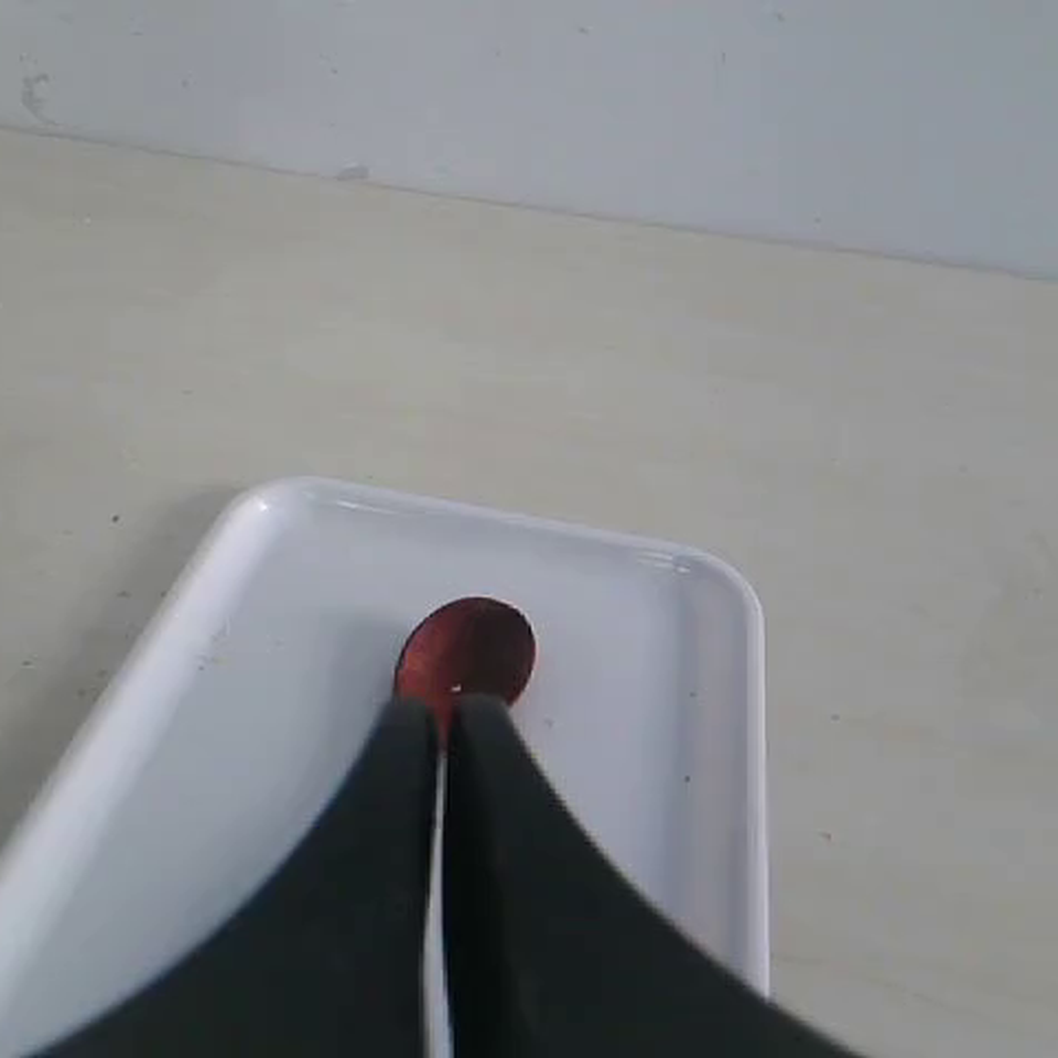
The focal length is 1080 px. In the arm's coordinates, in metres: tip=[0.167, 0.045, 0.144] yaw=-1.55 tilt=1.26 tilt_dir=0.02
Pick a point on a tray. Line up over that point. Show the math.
Tray: pixel (263, 662)
Spot straight below the gripper: below the image
Offset right in the image ≈ -0.060 m
Offset up in the image ≈ 0.180 m
Image right, in the arm's axes = (cos(yaw), sin(yaw)) = (cos(-1.55), sin(-1.55)) = (0.021, -1.000)
Image up, in the arm's axes = (-sin(yaw), cos(yaw)) = (1.000, 0.021)
Move = offset right * image right + offset up * image up = -0.060 * (0.021, -1.000) + 0.180 * (1.000, 0.021) = (0.179, 0.064) m
Target = tip + move = (0.167, 0.045) + (0.179, 0.064) = (0.346, 0.109) m
Length of the move = sqrt(0.179^2 + 0.064^2) = 0.190 m
Lined up to begin with (within 0.02 m)? 0.190 >= 0.02, so no
